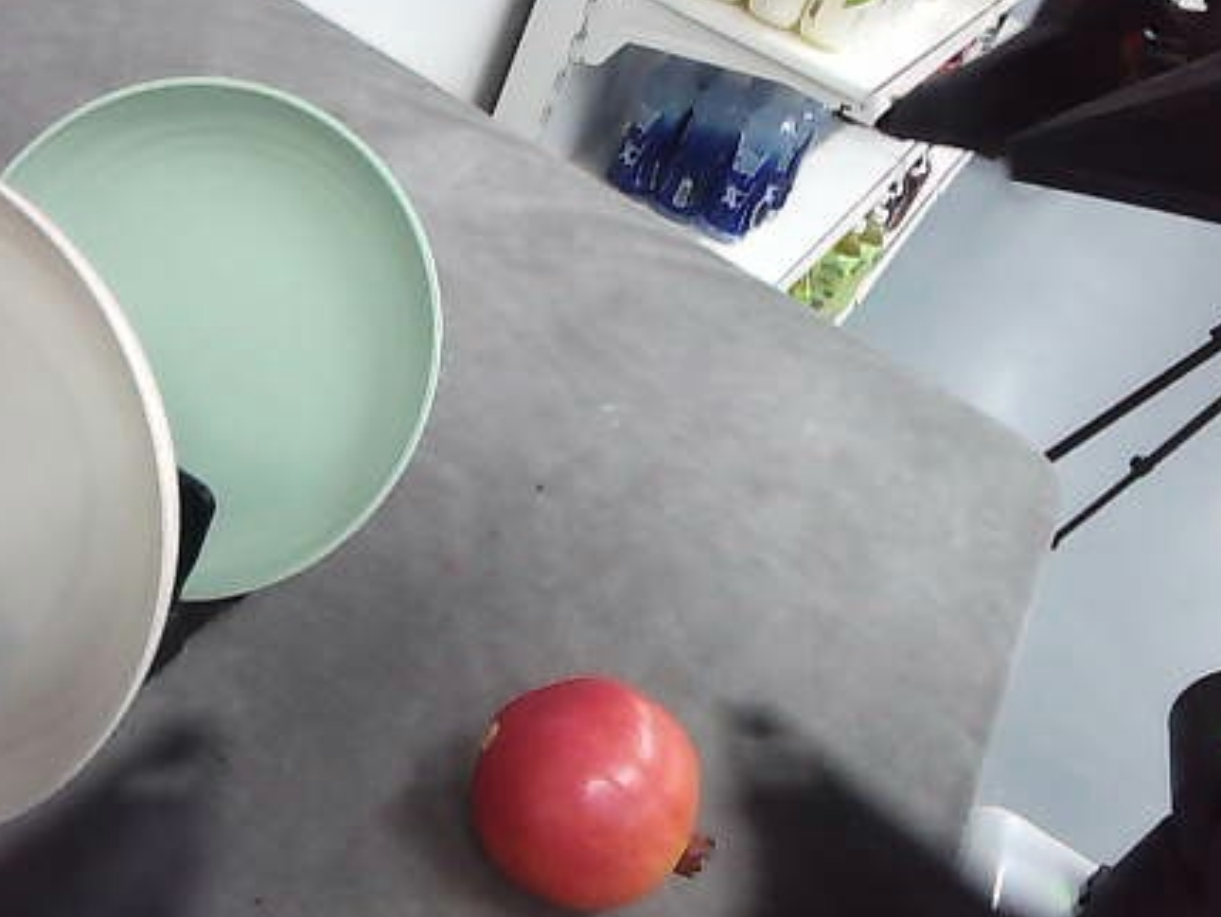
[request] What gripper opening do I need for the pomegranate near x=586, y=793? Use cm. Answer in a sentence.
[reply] It's about 8.0 cm across.
